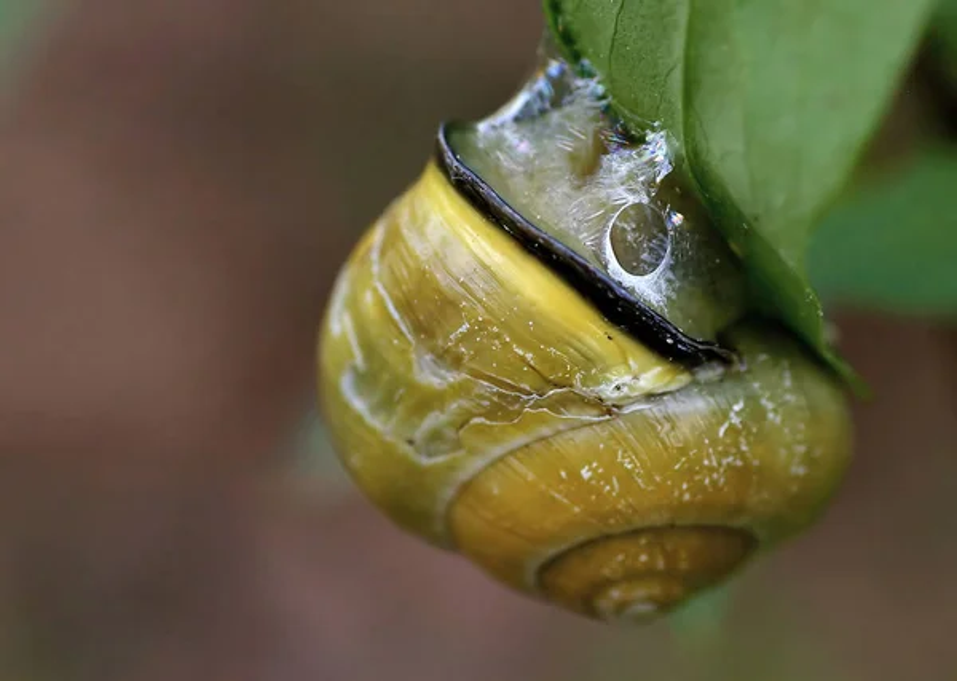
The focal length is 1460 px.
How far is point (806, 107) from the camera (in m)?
0.06
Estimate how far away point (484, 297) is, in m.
0.06
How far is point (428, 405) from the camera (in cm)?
6.1
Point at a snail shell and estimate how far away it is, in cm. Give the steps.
Position in the image: (565, 409)
Edges: (335, 299), (804, 523)
Apparent span = √((804 - 335)² + (523 - 299)²) = 520 px
Physical span ≈ 2.2 cm
Depth = focal length × physical span / apparent span = 1460 × 2.2 / 520 = 6.2 cm
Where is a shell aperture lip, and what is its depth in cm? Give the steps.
Position in the image: (576, 267)
Edges: (436, 155), (729, 362)
Apparent span = √((729 - 436)² + (362 - 155)²) = 359 px
Physical span ≈ 1.4 cm
Depth = focal length × physical span / apparent span = 1460 × 1.4 / 359 = 5.7 cm
